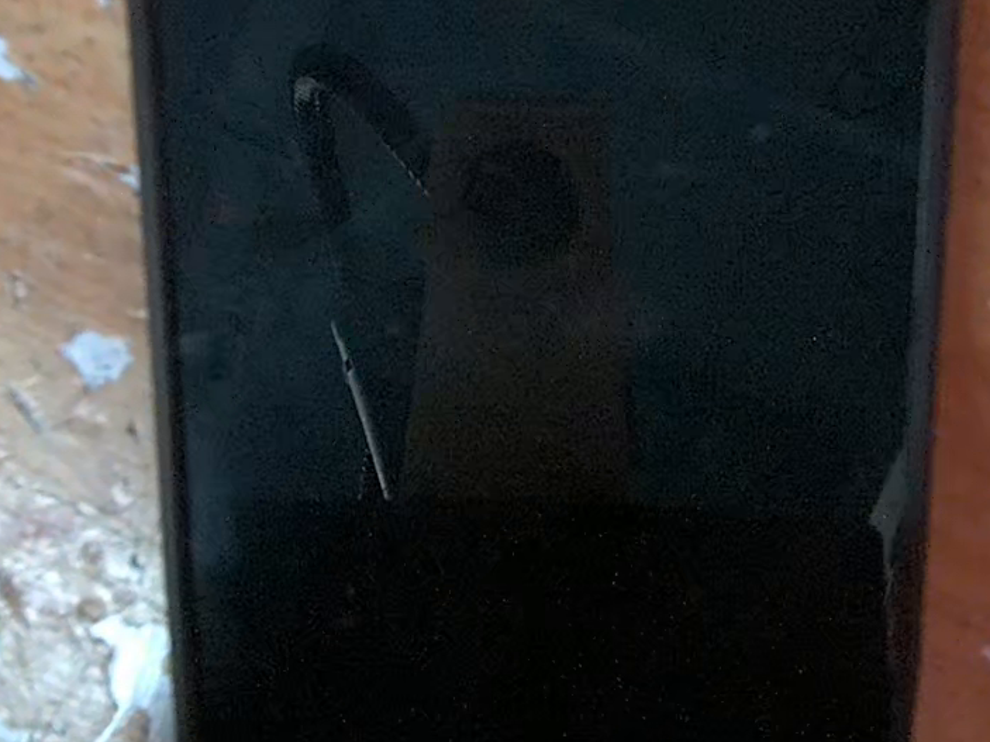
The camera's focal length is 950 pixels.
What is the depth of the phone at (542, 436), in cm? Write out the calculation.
Real size: about 7.8 cm
Edges: (159, 436), (927, 436)
Apparent size = 927 - 159 = 768 px
Distance from the camera = focal length * real size / apparent size = 950 * 7.8 / 768 = 9.6 cm
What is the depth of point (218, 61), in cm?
9.0
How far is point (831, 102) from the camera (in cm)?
9.0
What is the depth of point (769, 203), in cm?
9.1
